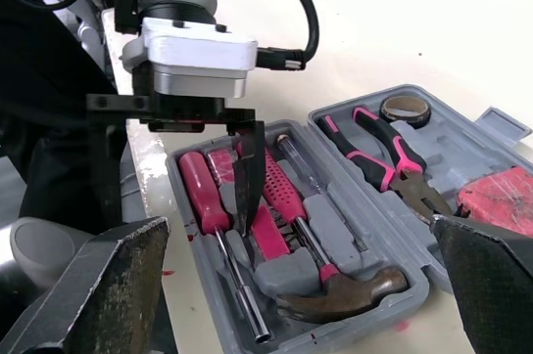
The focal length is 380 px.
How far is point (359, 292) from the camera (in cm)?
21.5
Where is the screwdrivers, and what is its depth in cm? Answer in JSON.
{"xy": [208, 199], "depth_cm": 27.6}
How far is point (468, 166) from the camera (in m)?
0.291
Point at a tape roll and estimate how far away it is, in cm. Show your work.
Position in the image: (407, 110)
Endpoints: (382, 103), (430, 115)
Size in pixels = √((430 − 382)² + (115 − 103)²) = 49 px
Physical size ≈ 4.3 cm
Distance = focal length × physical size / size in pixels = 380 × 4.3 / 49 = 33.3 cm
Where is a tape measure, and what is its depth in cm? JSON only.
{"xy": [513, 198], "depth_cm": 25.0}
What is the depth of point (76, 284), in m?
0.062
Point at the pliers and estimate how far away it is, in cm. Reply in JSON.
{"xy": [414, 191], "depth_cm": 26.9}
